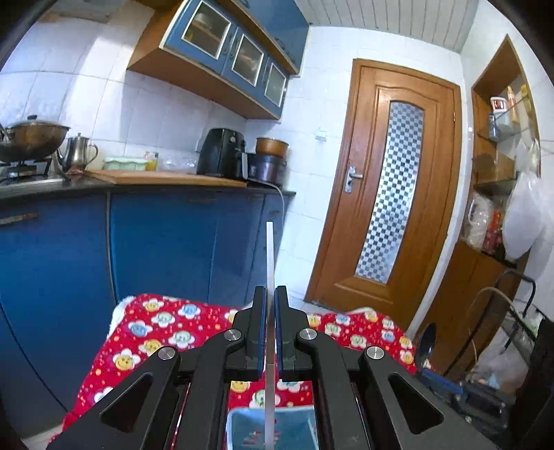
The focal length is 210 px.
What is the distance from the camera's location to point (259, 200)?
1.129 meters

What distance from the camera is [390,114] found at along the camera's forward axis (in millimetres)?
1128

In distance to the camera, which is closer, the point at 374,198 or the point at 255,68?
the point at 255,68

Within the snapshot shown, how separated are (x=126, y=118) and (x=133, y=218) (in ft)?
2.128

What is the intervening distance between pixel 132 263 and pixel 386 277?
4.828ft

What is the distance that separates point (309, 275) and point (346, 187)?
687 mm

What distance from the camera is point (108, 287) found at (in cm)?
46.5

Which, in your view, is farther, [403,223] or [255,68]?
[403,223]

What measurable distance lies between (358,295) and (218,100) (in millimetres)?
1645

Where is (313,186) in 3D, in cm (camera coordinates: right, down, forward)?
(28.5, -35.7, 144.8)

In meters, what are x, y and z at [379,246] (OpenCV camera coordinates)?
(0.726, 0.066, 1.326)

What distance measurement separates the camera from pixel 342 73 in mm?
1189

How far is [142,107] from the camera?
782mm

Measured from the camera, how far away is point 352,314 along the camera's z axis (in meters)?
0.454

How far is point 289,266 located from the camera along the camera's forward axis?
1.618m

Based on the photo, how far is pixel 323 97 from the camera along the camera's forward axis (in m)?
1.290

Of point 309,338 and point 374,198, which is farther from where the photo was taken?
point 374,198

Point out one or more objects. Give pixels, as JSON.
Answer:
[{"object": "thin white chopstick", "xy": [269, 262]}]
